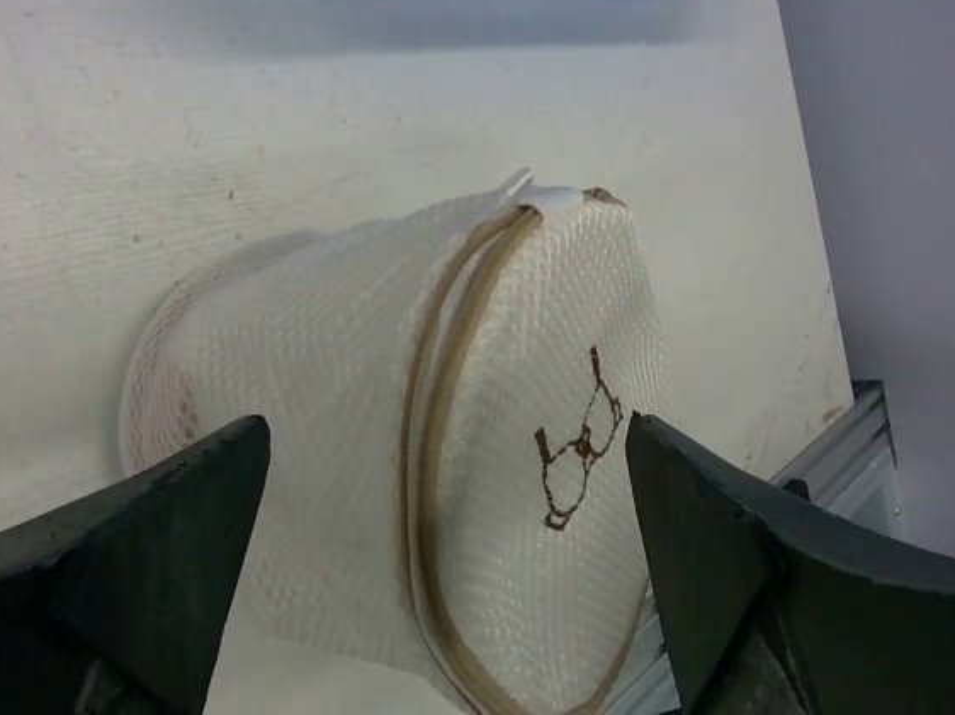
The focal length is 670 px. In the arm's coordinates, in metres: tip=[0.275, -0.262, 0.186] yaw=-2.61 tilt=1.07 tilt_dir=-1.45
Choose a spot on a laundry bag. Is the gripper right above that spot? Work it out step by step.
Laundry bag: pixel (451, 362)
Spot straight below the gripper: (434, 419)
Gap right in the image ≈ 0.003 m
Gap up in the image ≈ 0.013 m
Image right, in the arm's axes = (cos(yaw), sin(yaw)) = (cos(-2.61), sin(-2.61)) = (-0.862, -0.507)
Image up, in the arm's axes = (-sin(yaw), cos(yaw)) = (0.507, -0.862)
Move = gap right × image right + gap up × image up = 0.003 × (-0.862, -0.507) + 0.013 × (0.507, -0.862) = (0.004, -0.013) m
Target = tip + move = (0.275, -0.262) + (0.004, -0.013) = (0.279, -0.275) m
Length of the move = √(0.004² + (-0.013)²) = 0.014 m
Lined up (within 0.02 m)? 0.014 < 0.02, so yes
